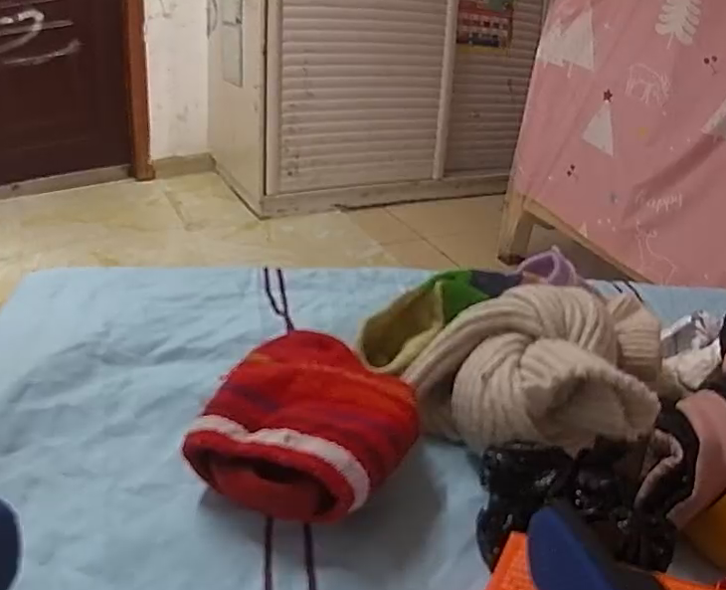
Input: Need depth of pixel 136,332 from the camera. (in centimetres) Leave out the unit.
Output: 26.0
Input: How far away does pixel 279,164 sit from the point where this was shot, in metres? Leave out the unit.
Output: 2.194
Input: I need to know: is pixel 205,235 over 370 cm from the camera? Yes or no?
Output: no
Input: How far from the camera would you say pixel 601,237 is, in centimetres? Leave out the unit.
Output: 173.6
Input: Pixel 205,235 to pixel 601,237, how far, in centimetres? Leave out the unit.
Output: 131.6
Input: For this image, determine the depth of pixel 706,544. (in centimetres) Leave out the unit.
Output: 17.6
